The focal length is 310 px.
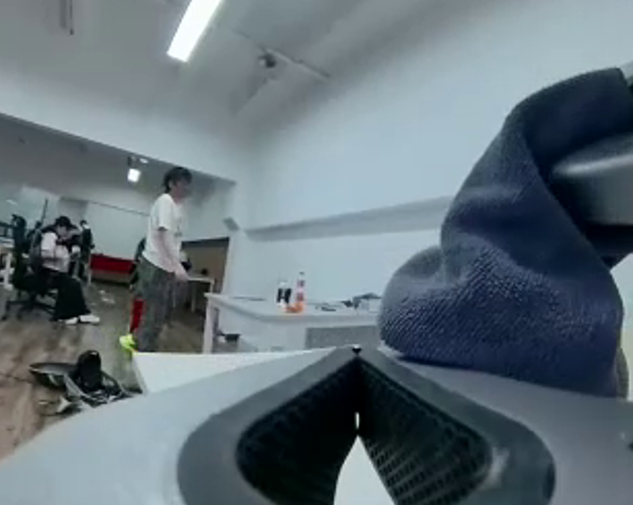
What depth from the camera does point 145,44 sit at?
3136mm

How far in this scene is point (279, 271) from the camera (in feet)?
11.494

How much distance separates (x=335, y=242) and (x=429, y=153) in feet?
3.886

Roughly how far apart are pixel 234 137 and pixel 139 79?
4.948 feet

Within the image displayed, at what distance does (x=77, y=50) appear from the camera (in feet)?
9.806

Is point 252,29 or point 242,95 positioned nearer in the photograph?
point 252,29

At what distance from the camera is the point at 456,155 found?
1.749m

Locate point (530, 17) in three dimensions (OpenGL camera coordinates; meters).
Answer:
(1.302, 1.413, -1.301)

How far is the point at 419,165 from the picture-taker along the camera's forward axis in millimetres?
1983

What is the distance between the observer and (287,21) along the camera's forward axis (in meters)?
2.568

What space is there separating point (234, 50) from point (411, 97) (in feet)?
7.577

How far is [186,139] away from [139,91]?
0.890 m

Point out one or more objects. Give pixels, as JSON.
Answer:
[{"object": "cloth", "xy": [530, 262]}]

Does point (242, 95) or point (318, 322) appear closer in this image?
point (318, 322)

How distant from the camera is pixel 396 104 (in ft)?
7.171

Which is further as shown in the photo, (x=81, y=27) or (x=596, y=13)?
(x=81, y=27)

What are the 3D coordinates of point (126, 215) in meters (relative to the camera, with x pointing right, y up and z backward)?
(-3.916, 0.656, -6.012)

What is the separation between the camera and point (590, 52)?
3.460 ft
